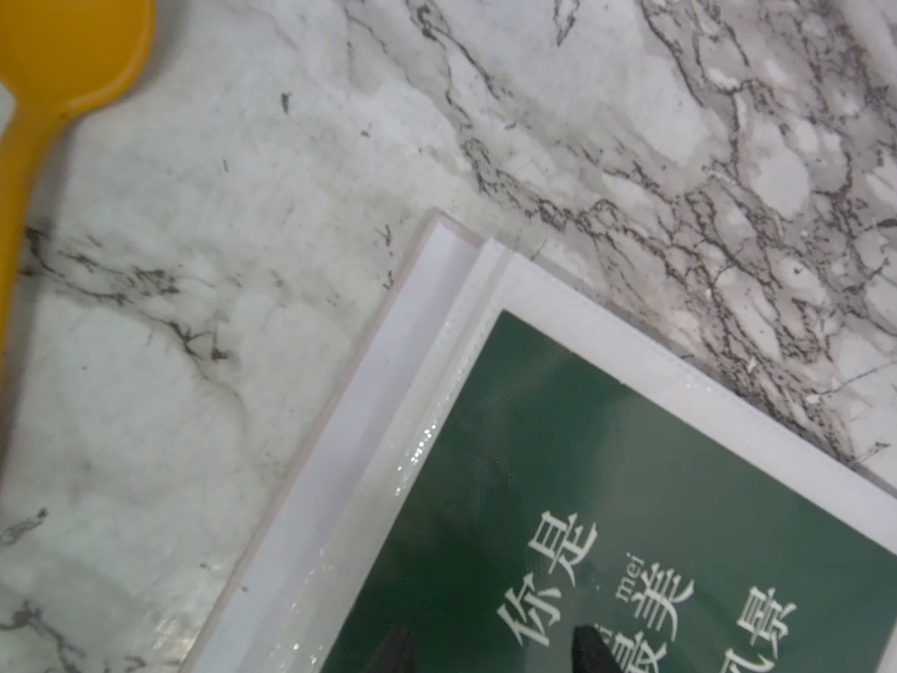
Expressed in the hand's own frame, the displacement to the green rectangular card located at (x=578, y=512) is 23 millimeters to the right, 10 millimeters up and 28 millimeters forward.
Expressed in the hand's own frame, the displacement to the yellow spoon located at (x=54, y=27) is 93 millimeters to the left, 108 millimeters up and 59 millimeters forward.
